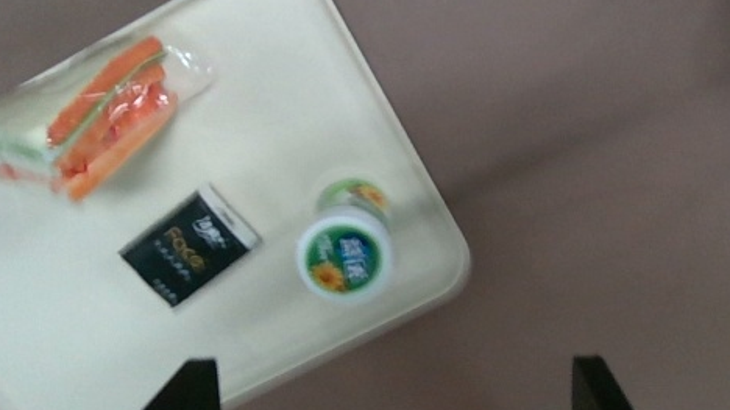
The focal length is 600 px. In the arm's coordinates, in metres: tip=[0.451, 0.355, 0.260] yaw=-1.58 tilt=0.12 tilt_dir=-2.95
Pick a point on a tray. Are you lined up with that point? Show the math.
Tray: at (60, 312)
Where the gripper would land: (416, 139)
Gap right in the picture ~ -0.265 m
Gap up in the picture ~ -0.122 m
Picture right, in the arm's axes = (cos(yaw), sin(yaw)) = (cos(-1.58), sin(-1.58)) = (-0.009, -1.000)
Picture up, in the arm's axes = (-sin(yaw), cos(yaw)) = (1.000, -0.009)
Move = gap right * picture right + gap up * picture up = -0.265 * (-0.009, -1.000) + (-0.122) * (1.000, -0.009) = (-0.120, 0.266) m
Target = tip + move = (0.451, 0.355) + (-0.120, 0.266) = (0.331, 0.621) m
Length of the move = sqrt((-0.120)**2 + 0.266**2) = 0.292 m
Lined up (within 0.02 m)? 0.292 >= 0.02, so no
